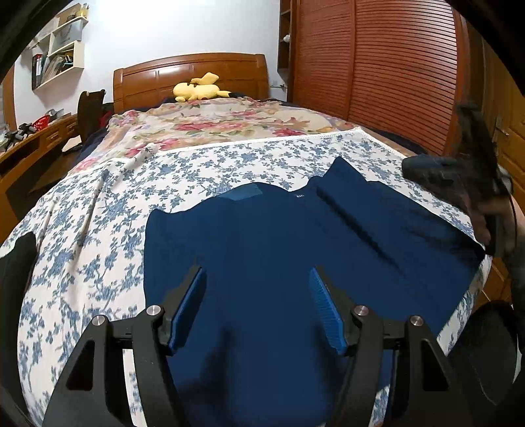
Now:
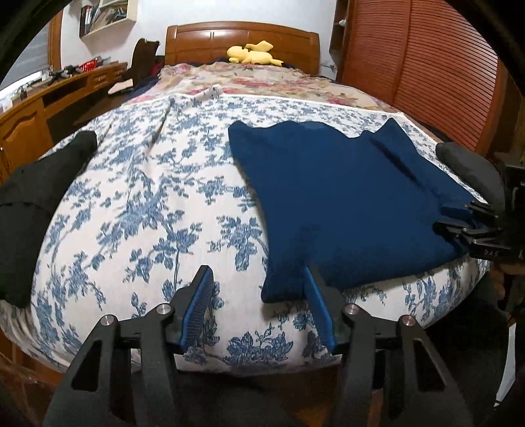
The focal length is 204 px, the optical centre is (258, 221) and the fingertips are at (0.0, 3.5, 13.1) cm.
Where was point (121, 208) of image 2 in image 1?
[60, 348]
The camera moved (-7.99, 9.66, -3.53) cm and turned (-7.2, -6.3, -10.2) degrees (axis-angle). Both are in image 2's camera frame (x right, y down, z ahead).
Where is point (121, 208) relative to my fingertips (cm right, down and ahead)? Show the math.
Match in image 1: (60, 348)
Lens distortion: too large to triangulate
Depth ≈ 17.3 cm
Right of the camera ≈ -13.9 cm
Down from the camera ≈ -1.3 cm
Offset = (right, down, depth) − fingertips = (-13.9, -1.3, 17.3) − (0.0, 3.5, 13.1) = (-13.9, -4.8, 4.2) cm
Between the fingers? no
